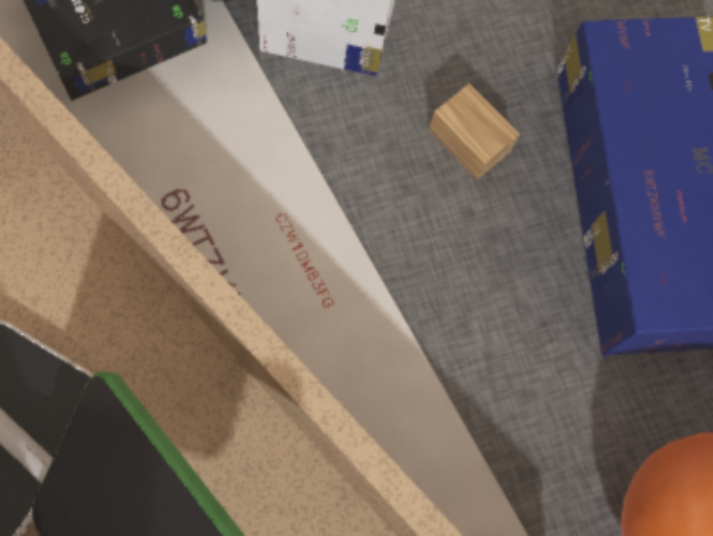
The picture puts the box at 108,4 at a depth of 49.6cm.
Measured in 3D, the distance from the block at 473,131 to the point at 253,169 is 11.5cm.
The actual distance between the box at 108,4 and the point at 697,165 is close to 30.6cm.
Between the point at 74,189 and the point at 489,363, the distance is 22.7cm.
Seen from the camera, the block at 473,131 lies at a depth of 49.5cm.
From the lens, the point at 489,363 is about 48.5cm away.
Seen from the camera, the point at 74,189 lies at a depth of 49.1cm.
